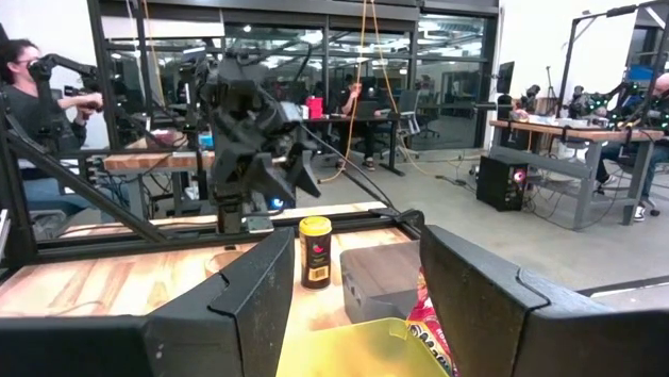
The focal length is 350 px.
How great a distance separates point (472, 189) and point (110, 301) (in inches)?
171.04

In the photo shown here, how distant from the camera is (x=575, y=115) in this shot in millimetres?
3371

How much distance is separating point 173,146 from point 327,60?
128.92 inches

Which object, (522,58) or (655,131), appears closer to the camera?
(655,131)

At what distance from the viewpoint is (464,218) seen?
11.003 ft

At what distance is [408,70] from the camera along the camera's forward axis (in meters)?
4.942

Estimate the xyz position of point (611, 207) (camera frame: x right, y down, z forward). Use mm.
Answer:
(2646, 179, 3294)

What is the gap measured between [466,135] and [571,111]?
2.141 m

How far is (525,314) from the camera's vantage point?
5.9cm

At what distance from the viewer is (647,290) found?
2140mm

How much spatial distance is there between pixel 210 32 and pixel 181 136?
118.08 inches

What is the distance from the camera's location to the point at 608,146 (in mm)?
3111

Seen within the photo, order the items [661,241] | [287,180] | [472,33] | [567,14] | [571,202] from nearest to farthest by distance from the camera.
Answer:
[287,180], [661,241], [571,202], [567,14], [472,33]

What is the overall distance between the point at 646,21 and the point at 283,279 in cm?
525.4

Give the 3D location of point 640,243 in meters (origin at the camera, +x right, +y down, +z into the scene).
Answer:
(2.493, 0.446, 2.804)

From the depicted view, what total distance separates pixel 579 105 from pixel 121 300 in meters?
4.000

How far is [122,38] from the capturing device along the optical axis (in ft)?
13.193

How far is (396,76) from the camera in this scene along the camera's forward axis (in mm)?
4957

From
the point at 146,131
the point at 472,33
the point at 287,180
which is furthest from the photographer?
the point at 472,33

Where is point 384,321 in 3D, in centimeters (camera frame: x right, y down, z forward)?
(5.4, 14.3, 37.4)

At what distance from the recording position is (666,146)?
9.921 ft

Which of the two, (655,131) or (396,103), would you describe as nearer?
(655,131)

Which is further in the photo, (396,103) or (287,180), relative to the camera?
(396,103)
